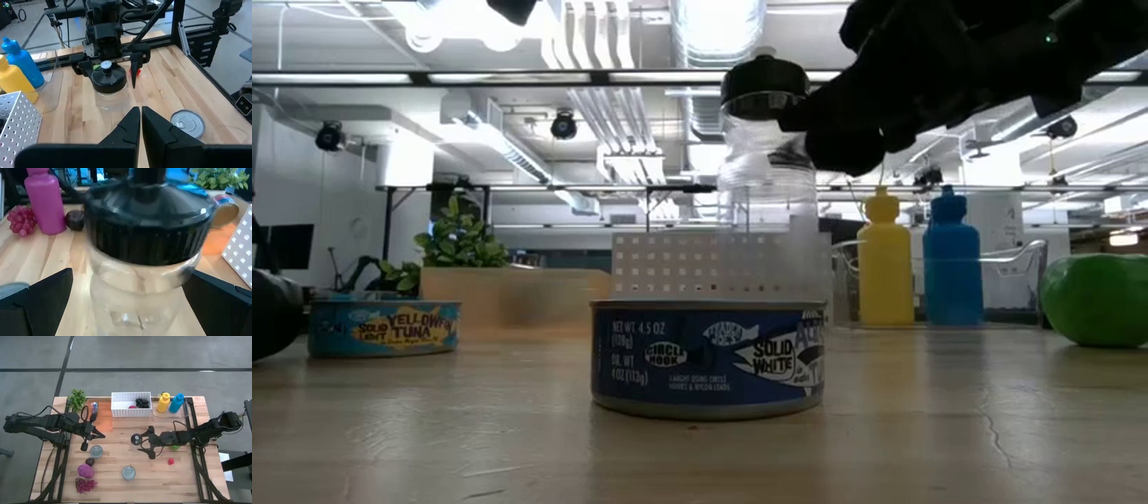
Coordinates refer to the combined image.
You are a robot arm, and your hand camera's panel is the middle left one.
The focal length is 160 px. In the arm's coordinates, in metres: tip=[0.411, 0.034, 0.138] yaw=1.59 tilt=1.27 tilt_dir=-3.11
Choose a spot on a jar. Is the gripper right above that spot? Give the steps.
Jar: at (144, 236)
Spot straight below the gripper: (130, 275)
Gap right in the picture: about 0.001 m
Gap up in the picture: about -0.028 m (measured parallel to the ground, though from here the point appears above the landing spot)
Picture right, in the arm's axes = (cos(yaw), sin(yaw)) = (cos(1.59), sin(1.59)) = (-0.019, 1.000)
Picture up, in the arm's axes = (-sin(yaw), cos(yaw)) = (-1.000, -0.019)
Move = gap right * picture right + gap up * picture up = 0.001 * (-0.019, 1.000) + (-0.028) * (-1.000, -0.019) = (0.028, 0.002) m
Goal = tip + move = (0.411, 0.034) + (0.028, 0.002) = (0.439, 0.036) m
Distance to move = sqrt(0.028^2 + 0.002^2) = 0.028 m
Lined up (within 0.02 m)? 0.028 >= 0.02, so no
